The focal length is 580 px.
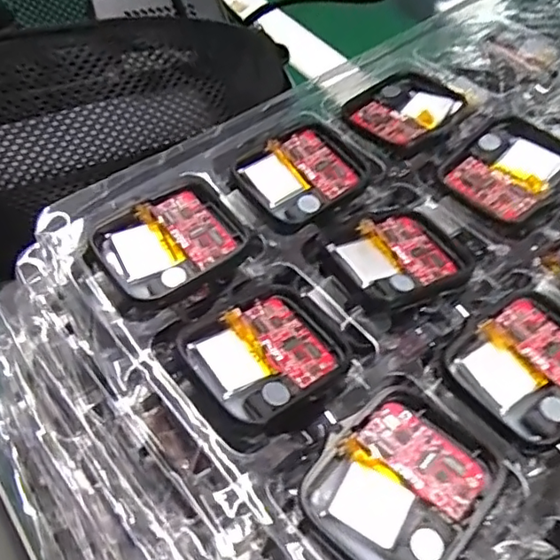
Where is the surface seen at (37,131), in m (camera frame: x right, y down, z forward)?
(-0.116, -0.071, 0.276)

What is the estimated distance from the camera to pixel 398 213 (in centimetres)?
20.0

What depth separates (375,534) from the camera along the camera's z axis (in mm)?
134

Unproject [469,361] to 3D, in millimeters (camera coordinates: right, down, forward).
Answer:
(54, 23, 166)

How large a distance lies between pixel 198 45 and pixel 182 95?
27 mm

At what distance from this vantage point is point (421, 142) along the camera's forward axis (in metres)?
0.217

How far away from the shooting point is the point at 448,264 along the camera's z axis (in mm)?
186

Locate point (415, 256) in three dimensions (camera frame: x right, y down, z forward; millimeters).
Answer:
(44, -8, 187)

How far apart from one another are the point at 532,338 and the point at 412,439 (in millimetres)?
52

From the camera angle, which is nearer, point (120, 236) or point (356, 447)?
point (356, 447)

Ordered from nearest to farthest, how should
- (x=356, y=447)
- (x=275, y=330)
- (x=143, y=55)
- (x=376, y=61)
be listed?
(x=356, y=447) < (x=275, y=330) < (x=376, y=61) < (x=143, y=55)

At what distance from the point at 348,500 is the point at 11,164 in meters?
0.228

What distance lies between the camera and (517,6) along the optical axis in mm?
287

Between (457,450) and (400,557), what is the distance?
1.16 inches

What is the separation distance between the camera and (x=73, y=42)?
26.5cm

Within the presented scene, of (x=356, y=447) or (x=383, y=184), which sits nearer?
(x=356, y=447)

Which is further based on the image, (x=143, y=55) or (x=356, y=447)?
(x=143, y=55)

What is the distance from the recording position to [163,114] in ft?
0.988

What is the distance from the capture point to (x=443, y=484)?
0.140 meters

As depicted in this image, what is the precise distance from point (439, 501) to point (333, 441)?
28 millimetres

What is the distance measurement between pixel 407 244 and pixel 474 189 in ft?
0.117

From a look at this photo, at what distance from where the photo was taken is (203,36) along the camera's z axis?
0.308 m

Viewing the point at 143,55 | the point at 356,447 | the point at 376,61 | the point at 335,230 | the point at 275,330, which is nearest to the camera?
the point at 356,447
